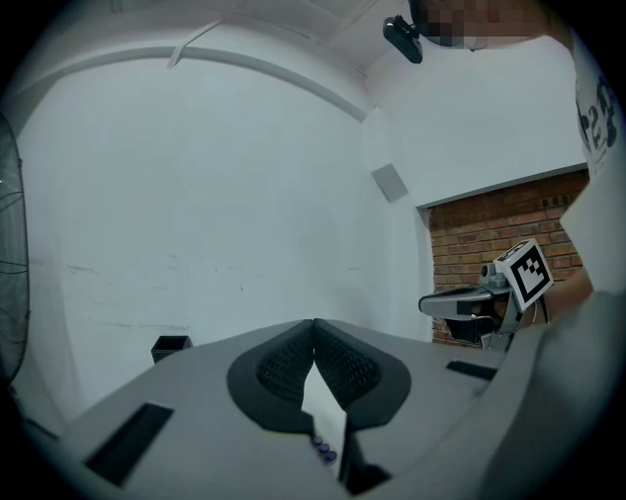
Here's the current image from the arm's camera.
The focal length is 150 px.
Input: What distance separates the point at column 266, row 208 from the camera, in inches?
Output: approximately 20.8 inches
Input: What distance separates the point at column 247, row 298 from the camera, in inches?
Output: approximately 18.4 inches
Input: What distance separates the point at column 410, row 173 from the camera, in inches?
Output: approximately 32.9 inches
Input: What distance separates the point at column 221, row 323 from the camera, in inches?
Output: approximately 16.4 inches
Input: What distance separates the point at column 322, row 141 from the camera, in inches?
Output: approximately 27.7 inches
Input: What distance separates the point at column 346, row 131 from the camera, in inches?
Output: approximately 32.4 inches
